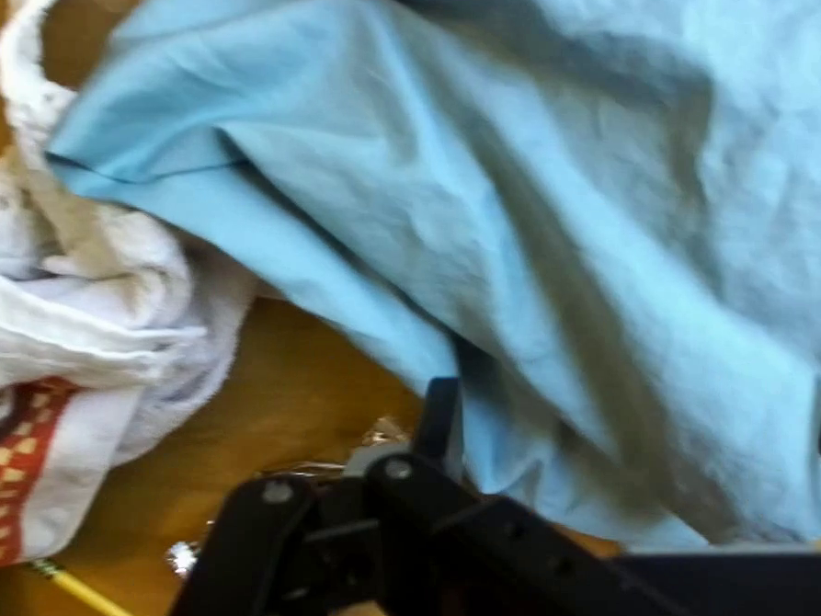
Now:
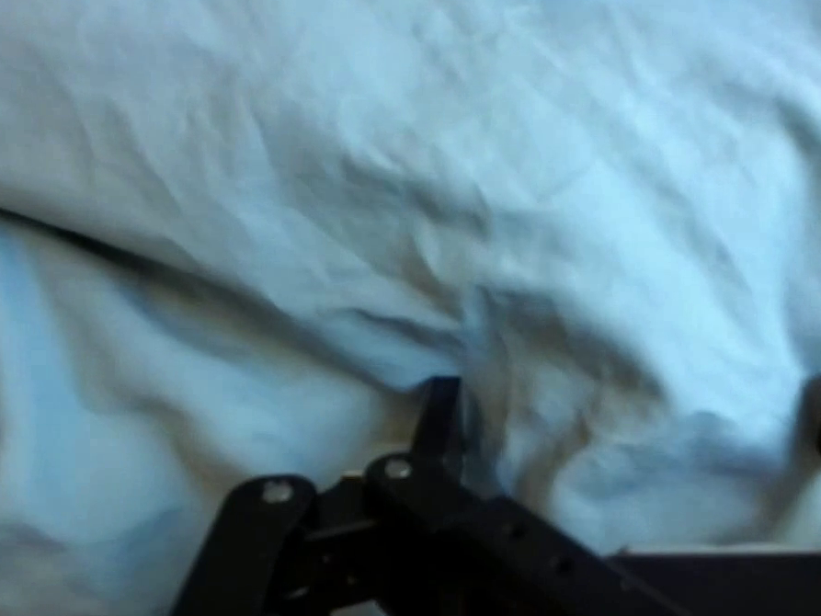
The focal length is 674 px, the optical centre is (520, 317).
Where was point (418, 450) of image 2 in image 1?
on the gripper
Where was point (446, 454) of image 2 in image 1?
on the gripper
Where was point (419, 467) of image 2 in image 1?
on the gripper
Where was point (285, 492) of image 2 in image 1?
on the gripper
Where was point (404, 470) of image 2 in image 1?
on the gripper
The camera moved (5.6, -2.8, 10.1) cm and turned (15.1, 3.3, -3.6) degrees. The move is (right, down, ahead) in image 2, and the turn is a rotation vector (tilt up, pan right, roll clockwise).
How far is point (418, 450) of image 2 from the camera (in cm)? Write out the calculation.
Match in image 1: it moves with the camera, so can't triangulate
Depth by eye ~ 12.4 cm
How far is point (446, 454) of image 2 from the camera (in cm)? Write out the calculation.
Match in image 1: it moves with the camera, so can't triangulate
Depth by eye ~ 12.7 cm
